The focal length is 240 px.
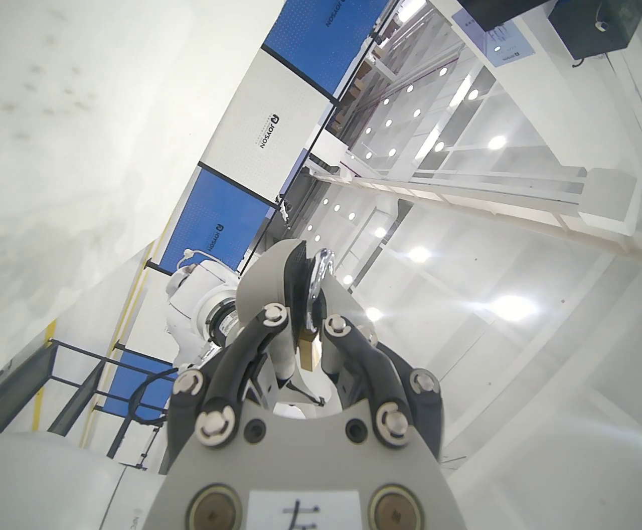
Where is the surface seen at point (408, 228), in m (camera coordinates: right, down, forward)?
(3.230, -1.218, 7.988)

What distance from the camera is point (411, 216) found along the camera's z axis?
8024 millimetres

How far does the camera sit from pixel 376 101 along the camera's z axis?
10.93 metres

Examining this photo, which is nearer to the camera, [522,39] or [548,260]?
[522,39]

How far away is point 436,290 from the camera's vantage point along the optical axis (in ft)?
21.85

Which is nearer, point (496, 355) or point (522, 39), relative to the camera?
point (522, 39)

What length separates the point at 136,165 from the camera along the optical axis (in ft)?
0.93

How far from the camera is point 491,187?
523.2 cm

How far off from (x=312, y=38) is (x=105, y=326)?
13.664 ft

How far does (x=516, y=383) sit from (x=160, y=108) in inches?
286.96

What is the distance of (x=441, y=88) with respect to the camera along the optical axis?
783.5 centimetres

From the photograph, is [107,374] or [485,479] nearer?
[107,374]

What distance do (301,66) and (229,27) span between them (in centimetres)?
302.6

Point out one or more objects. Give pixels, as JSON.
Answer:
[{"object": "brass padlock", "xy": [309, 353]}]

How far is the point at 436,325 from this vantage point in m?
6.44

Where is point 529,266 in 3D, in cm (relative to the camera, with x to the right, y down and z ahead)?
(472.7, 3.0, 495.6)

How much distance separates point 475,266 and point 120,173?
7.16 metres

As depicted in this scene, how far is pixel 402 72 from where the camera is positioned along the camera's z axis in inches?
374.62
